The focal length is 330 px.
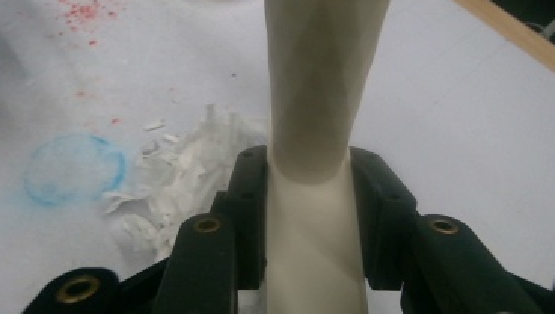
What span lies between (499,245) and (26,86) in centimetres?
30.7

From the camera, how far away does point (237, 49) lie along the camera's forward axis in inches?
9.76

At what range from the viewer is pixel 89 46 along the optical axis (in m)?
0.22

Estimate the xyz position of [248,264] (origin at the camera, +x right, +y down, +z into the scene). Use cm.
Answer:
(-0.7, 2.6, 7.8)

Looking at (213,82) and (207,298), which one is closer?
(207,298)

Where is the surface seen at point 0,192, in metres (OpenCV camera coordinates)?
(-0.137, 0.018, 0.162)

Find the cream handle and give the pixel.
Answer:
(321, 80)

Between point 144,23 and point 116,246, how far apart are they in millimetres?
166

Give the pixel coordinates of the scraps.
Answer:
(180,187)

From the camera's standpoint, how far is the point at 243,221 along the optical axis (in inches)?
3.09

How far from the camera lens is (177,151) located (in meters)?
0.19

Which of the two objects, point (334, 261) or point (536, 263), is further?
point (536, 263)

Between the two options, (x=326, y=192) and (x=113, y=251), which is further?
(x=113, y=251)

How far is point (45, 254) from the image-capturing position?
0.497ft

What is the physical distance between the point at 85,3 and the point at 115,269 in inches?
7.75

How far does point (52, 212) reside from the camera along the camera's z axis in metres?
0.16

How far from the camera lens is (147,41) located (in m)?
0.23

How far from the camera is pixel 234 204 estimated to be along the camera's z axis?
79 millimetres
